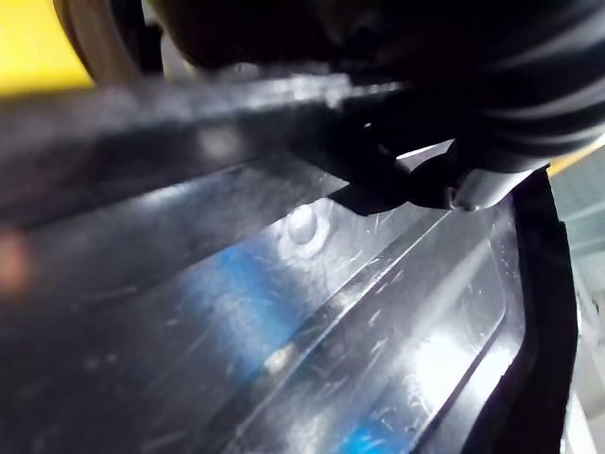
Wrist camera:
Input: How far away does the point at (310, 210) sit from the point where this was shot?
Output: About 8.2 centimetres.
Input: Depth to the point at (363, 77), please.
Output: I'd estimate 6.1 centimetres.
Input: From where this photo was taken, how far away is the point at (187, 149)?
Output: About 6.1 centimetres from the camera.
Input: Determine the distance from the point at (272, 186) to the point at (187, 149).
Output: approx 2.2 centimetres
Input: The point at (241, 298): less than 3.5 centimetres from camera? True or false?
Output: False
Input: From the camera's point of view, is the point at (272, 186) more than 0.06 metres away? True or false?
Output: True
